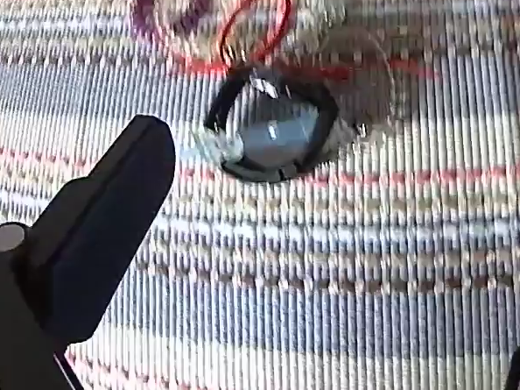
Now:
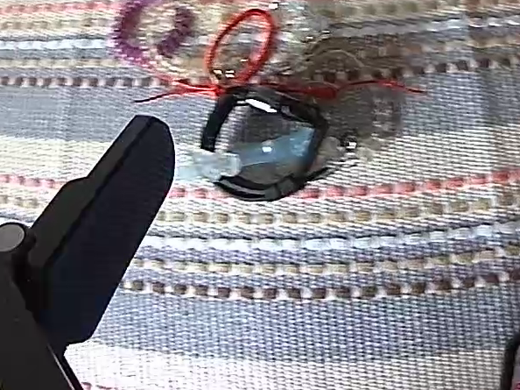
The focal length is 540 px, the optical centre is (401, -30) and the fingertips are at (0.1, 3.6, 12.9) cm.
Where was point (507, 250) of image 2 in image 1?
out of view
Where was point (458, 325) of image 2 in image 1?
[465, 327]
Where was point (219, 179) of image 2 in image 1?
[222, 162]
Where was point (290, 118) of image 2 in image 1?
[297, 100]
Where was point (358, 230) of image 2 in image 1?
[366, 220]
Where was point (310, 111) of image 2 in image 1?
[317, 93]
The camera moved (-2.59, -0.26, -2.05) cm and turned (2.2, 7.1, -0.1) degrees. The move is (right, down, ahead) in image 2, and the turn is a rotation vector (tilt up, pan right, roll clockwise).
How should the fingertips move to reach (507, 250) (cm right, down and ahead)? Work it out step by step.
In image 1: out of view, so can't triangulate
Depth ≈ 26.1 cm
Right of the camera ≈ 5.7 cm
Down from the camera ≈ 15.2 cm
Offset = (right, down, depth) − fingertips = (5.7, 15.2, 26.1) − (0.1, 3.6, 12.9) = (5.6, 11.6, 13.2) cm
Between the fingers? no
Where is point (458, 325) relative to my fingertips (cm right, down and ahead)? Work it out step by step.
In image 1: (465, 327)
Lens distortion: large, but it has little effect on this depth
Without the rotation = (465, 327) rotated by (-2.2, -7.1, 0.1) degrees = (398, 355)
Shift in x = 398 − 458 = -60 px
Pixels from centre = 398 − 401 = -3 px
Depth = (focal length × move right − pixels from centre × move ahead) / shift = (540 × (-2.59) − (-3) × (-2.05)) / (-60) = (-1398.6 − 6.15) / (-60) = -1404.75 / (-60) = 23.4 cm
Right of the camera ≈ 2.9 cm
Down from the camera ≈ 18.3 cm
Offset = (right, down, depth) − fingertips = (2.9, 18.3, 23.4) − (0.1, 3.6, 12.9) = (2.8, 14.7, 10.5) cm
Between the fingers? no
